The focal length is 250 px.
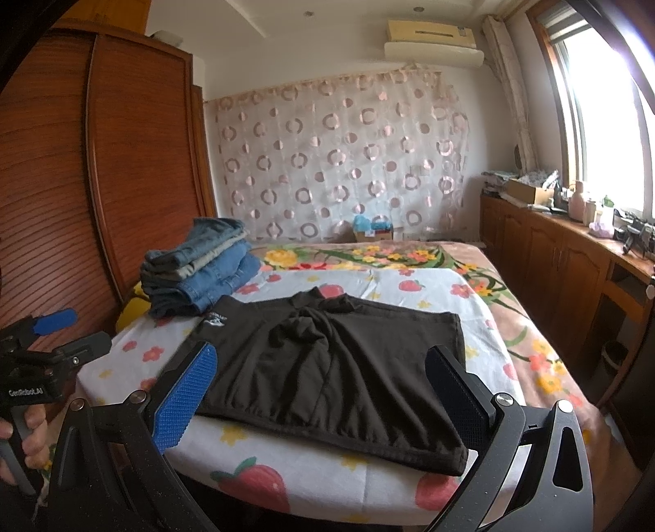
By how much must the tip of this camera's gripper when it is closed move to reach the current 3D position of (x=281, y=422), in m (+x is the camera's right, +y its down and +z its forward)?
(-0.042, 0.118, 0.095)

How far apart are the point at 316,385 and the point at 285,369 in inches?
2.08

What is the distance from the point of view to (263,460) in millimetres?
185

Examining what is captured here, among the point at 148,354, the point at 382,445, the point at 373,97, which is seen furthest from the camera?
the point at 373,97

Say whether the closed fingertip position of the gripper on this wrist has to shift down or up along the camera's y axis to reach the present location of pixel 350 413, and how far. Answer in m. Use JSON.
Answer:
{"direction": "down", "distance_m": 0.106}

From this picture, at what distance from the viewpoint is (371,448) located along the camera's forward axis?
0.184 meters

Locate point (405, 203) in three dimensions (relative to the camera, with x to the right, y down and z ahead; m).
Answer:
(0.723, -0.582, 2.021)

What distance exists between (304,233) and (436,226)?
1186 millimetres

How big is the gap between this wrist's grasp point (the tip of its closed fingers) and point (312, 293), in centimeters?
34.5

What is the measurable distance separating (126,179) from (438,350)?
117.5 cm

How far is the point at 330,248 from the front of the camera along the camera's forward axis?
5.108ft

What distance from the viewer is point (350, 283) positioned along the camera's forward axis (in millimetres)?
515

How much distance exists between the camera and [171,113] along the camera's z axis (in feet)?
3.186

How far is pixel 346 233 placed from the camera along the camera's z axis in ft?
7.328

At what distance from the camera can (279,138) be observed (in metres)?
1.969

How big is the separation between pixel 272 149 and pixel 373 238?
1.179 meters

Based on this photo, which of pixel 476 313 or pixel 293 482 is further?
pixel 476 313

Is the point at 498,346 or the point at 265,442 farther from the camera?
the point at 498,346

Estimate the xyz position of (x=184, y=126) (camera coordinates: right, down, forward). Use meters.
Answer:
(-0.759, -0.812, 1.094)

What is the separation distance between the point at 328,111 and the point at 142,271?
1.969 meters

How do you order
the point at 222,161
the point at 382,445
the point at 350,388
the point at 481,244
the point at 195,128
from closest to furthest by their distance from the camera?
the point at 382,445
the point at 350,388
the point at 195,128
the point at 481,244
the point at 222,161

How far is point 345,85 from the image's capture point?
169.4 cm

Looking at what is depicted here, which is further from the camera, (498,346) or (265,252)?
(265,252)

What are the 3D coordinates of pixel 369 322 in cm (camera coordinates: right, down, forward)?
(7.4, 7.9, 37.8)

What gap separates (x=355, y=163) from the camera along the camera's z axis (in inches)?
77.84

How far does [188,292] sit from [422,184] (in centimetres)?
201.7

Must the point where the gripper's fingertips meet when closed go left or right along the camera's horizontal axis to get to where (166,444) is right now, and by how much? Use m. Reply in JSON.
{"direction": "left", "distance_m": 0.052}
